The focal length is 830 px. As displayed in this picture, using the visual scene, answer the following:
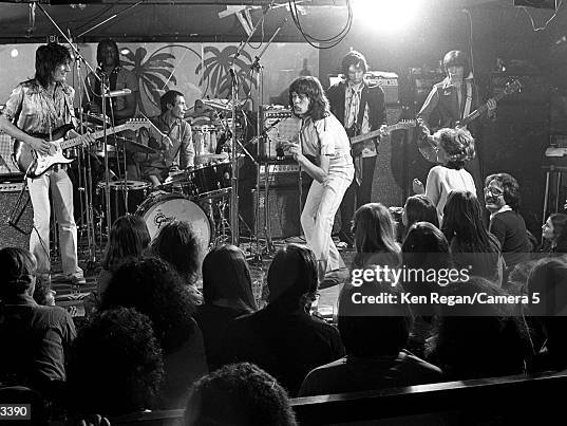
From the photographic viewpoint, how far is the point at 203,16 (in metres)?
9.78

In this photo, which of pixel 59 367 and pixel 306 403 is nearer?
pixel 306 403

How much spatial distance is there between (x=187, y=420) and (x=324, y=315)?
169 inches

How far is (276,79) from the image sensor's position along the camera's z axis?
10242mm

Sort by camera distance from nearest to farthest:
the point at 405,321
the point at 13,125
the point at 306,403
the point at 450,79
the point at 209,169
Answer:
the point at 306,403
the point at 405,321
the point at 13,125
the point at 209,169
the point at 450,79

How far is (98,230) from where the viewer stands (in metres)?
8.57

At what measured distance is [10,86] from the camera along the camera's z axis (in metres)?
9.37

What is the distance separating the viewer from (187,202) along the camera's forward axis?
24.2 ft

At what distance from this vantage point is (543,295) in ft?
10.4

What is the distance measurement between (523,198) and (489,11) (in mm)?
2359

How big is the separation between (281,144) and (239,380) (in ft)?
19.0

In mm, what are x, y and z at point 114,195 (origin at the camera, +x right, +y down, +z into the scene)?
(-1725, -183, 8510)

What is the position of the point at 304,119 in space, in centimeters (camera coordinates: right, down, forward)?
(18, -80, 716)

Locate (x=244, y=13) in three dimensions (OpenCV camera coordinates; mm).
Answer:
(-445, -2273, 9499)

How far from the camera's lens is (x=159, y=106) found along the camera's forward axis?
987 cm

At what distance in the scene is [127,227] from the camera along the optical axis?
4548mm

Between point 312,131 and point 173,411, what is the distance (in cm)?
527

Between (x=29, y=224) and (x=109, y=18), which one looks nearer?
(x=29, y=224)

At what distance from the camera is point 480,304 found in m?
2.86

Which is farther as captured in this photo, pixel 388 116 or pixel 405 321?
pixel 388 116

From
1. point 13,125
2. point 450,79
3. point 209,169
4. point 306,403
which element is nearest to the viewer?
point 306,403

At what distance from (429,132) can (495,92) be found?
105cm

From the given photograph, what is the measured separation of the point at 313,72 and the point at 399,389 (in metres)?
8.55
